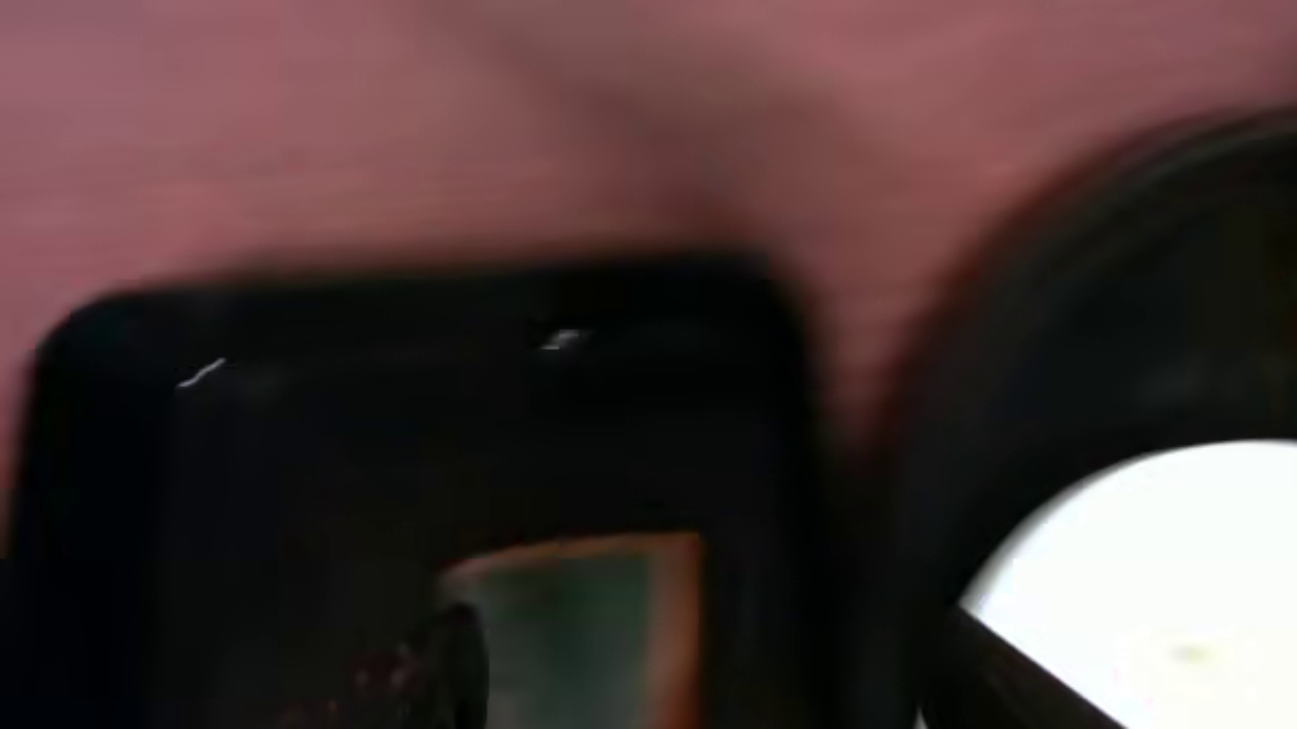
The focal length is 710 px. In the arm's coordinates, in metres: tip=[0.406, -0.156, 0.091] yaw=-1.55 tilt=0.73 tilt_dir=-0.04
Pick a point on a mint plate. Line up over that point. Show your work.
Mint plate: pixel (1202, 612)
Where the gripper would land: (682, 619)
Offset right in the picture ≈ 0.140 m
Offset up in the picture ≈ 0.002 m
Picture right, in the arm's axes = (cos(yaw), sin(yaw)) = (cos(-1.55), sin(-1.55)) = (0.021, -1.000)
Picture up, in the arm's axes = (-sin(yaw), cos(yaw)) = (1.000, 0.021)
Move = offset right × picture right + offset up × picture up = 0.140 × (0.021, -1.000) + 0.002 × (1.000, 0.021) = (0.005, -0.140) m
Goal = tip + move = (0.406, -0.156) + (0.005, -0.140) = (0.411, -0.296) m
Distance to move = √(0.005² + (-0.140)²) = 0.140 m
Already lined up (within 0.02 m)? 0.140 ≥ 0.02, so no
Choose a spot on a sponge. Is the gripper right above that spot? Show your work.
Sponge: pixel (581, 642)
Where the gripper would land: (682, 619)
Offset right in the picture ≈ -0.026 m
Offset up in the picture ≈ -0.005 m
Picture right, in the arm's axes = (cos(yaw), sin(yaw)) = (cos(-1.55), sin(-1.55)) = (0.021, -1.000)
Picture up, in the arm's axes = (-sin(yaw), cos(yaw)) = (1.000, 0.021)
Move = offset right × picture right + offset up × picture up = -0.026 × (0.021, -1.000) + (-0.005) × (1.000, 0.021) = (-0.006, 0.026) m
Goal = tip + move = (0.406, -0.156) + (-0.006, 0.026) = (0.400, -0.130) m
Distance to move = √((-0.006)² + 0.026²) = 0.027 m
Lined up (within 0.02 m)? 0.027 ≥ 0.02, so no
